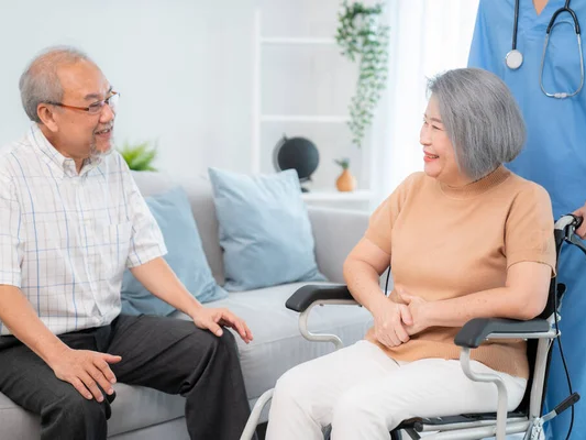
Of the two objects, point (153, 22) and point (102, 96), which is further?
point (153, 22)

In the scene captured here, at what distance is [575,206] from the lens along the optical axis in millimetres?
1753

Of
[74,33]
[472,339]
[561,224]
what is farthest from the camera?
[74,33]

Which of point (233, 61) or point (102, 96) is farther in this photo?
point (233, 61)

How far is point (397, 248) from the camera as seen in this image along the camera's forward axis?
1.69m

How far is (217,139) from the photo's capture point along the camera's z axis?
4.11 meters

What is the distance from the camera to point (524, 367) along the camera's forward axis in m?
1.59

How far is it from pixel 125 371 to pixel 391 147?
2363mm

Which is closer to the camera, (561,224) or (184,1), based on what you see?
(561,224)

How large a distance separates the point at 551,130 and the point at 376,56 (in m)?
2.16

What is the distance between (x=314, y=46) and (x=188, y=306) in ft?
8.67

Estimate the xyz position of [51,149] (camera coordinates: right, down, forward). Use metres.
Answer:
(-0.57, -0.17, 1.82)

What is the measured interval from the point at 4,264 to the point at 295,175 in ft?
5.04

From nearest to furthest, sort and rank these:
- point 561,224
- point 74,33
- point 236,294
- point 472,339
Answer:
point 472,339 < point 561,224 < point 236,294 < point 74,33

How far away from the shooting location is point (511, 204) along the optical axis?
5.17 feet

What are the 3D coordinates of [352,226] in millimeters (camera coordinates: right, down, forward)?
(220, 22, 2853)

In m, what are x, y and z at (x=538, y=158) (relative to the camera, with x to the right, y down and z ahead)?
(0.57, -0.14, 1.79)

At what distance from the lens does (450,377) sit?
4.88 ft

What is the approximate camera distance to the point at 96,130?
1.82m

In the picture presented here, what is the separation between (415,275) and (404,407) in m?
0.31

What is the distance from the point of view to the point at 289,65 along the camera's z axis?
424cm

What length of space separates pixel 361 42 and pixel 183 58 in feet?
3.00

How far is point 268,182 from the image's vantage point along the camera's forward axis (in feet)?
9.53
